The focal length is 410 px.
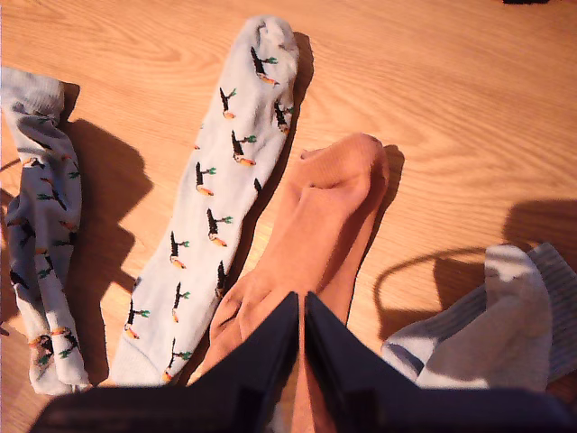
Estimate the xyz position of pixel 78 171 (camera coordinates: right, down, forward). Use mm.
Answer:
(-185, -40, 353)

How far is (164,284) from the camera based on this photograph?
1.057 ft

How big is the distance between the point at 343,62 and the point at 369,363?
289 millimetres

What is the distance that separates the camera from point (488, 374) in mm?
235

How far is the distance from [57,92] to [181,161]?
0.449 feet

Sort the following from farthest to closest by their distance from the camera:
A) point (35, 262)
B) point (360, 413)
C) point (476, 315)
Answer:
point (35, 262) > point (476, 315) > point (360, 413)

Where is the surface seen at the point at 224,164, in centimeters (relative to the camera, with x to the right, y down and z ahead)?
(-5.3, -4.1, 31.0)

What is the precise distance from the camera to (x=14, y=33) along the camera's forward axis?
42.4 cm

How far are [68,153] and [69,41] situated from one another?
0.131 m

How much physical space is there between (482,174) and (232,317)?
207 mm

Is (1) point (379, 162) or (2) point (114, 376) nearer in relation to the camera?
(1) point (379, 162)

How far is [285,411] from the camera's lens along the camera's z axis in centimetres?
10.1

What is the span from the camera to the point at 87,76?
1.277 ft

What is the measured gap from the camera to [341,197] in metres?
0.274

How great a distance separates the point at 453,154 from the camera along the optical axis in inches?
11.58

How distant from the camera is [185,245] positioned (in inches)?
12.63

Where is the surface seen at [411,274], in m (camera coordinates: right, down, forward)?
(0.082, 0.039, 0.286)

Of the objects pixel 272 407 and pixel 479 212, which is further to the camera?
pixel 479 212

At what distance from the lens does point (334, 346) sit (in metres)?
0.092

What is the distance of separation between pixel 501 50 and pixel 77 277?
0.383 metres

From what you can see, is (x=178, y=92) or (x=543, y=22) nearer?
(x=543, y=22)

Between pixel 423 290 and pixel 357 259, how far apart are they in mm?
49

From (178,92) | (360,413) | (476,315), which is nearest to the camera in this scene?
(360,413)
